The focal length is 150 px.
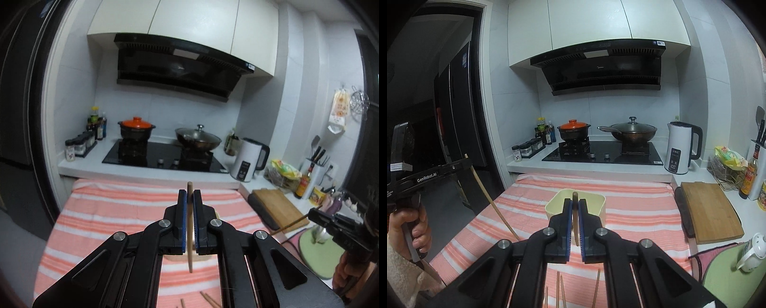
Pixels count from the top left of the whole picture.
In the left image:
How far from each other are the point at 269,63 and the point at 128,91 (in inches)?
42.56

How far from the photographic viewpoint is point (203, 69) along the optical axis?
0.880 metres

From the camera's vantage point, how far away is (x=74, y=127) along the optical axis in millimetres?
678

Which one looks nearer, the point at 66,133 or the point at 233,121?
the point at 66,133

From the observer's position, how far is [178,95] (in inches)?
43.39

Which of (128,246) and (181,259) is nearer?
(128,246)

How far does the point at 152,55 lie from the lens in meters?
0.761

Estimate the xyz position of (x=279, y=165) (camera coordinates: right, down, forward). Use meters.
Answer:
(0.619, 0.060, 0.855)

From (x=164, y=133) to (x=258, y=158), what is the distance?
2.509 ft

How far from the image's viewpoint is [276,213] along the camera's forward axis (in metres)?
0.531

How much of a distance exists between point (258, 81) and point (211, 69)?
0.418 metres

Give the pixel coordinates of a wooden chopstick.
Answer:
(189, 239)

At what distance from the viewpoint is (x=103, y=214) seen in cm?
45.1

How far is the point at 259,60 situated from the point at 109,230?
121.8 centimetres

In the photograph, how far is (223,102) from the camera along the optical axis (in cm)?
120.3

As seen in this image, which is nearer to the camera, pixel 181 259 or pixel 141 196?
pixel 181 259

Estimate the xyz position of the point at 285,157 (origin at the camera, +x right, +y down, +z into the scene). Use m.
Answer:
(0.726, 0.004, 0.922)

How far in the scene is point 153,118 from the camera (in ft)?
3.725
